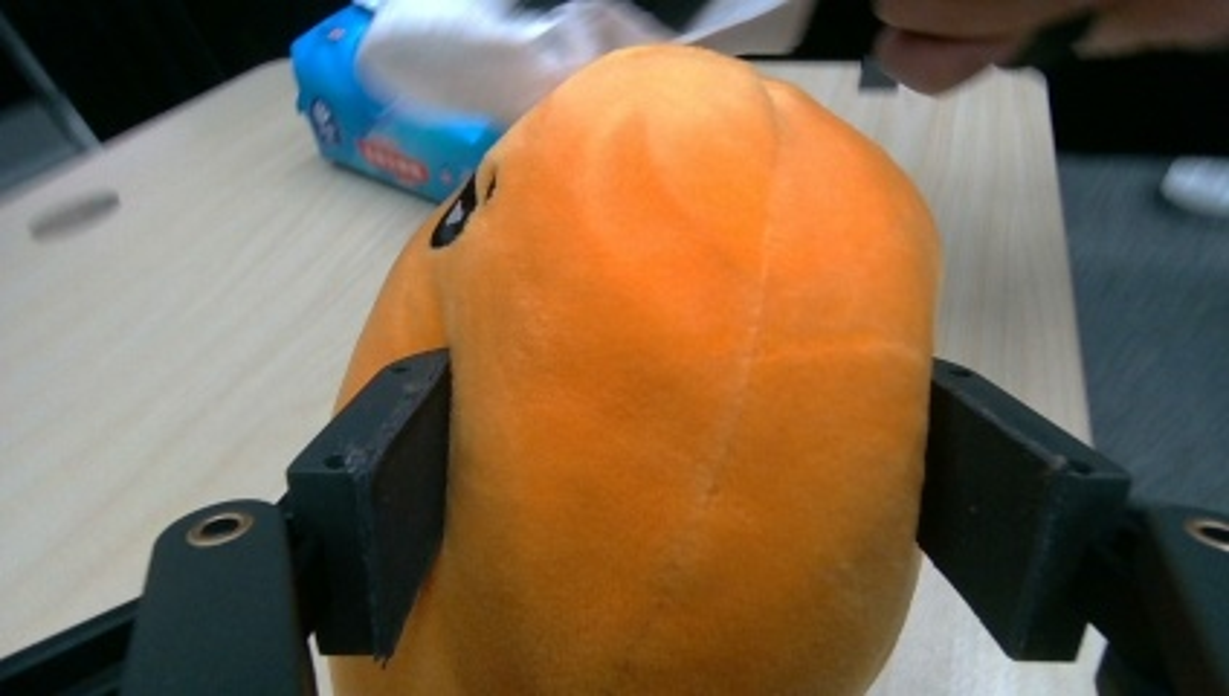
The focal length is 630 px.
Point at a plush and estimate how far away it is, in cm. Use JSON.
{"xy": [668, 279], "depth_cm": 6.9}
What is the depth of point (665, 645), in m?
0.068
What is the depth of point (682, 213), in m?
0.071
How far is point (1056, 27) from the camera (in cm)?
15.9
